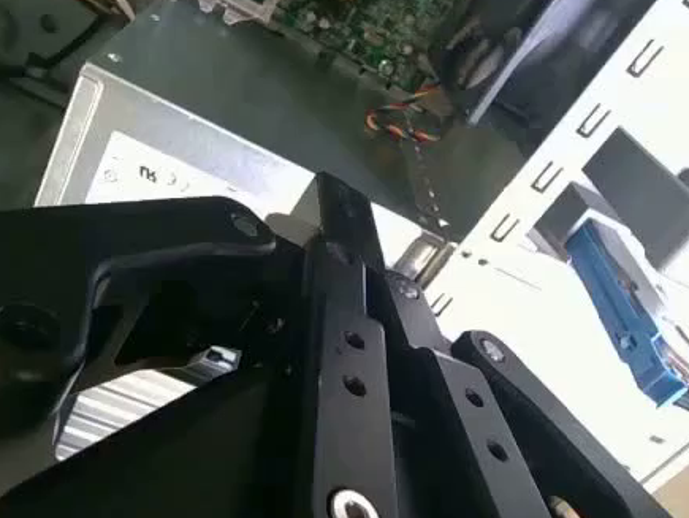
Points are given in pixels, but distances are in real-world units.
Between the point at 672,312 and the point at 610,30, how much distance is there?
19.5 centimetres

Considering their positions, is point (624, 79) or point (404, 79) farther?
point (404, 79)

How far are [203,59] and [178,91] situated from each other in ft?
0.14

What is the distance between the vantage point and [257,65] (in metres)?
0.27

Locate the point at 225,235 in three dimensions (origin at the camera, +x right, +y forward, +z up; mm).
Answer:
(-20, 106, 4)

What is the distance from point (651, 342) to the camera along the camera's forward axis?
0.964 feet

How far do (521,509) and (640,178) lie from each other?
0.27 m

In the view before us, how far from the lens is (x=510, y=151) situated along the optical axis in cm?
22.0

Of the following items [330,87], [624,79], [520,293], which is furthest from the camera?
[520,293]

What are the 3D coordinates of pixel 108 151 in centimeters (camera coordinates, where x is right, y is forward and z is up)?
(-8.1, 21.0, 3.7)

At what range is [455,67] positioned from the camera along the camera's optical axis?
246mm

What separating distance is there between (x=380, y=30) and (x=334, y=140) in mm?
106

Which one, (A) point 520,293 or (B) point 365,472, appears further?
(A) point 520,293

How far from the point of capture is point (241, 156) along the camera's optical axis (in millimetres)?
213

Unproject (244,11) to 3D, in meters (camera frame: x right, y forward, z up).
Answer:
(-0.049, 0.296, 0.120)

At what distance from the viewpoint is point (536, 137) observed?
0.20m

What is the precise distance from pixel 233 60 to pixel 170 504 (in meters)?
0.23

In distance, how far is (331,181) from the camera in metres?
0.15

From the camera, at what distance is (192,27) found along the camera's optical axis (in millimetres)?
268

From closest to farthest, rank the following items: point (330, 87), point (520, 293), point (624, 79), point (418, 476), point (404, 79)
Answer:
point (418, 476) → point (624, 79) → point (330, 87) → point (404, 79) → point (520, 293)

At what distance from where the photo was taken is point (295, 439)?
2.83 inches

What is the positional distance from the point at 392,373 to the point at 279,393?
2.6 centimetres

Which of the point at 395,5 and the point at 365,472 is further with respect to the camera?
the point at 395,5
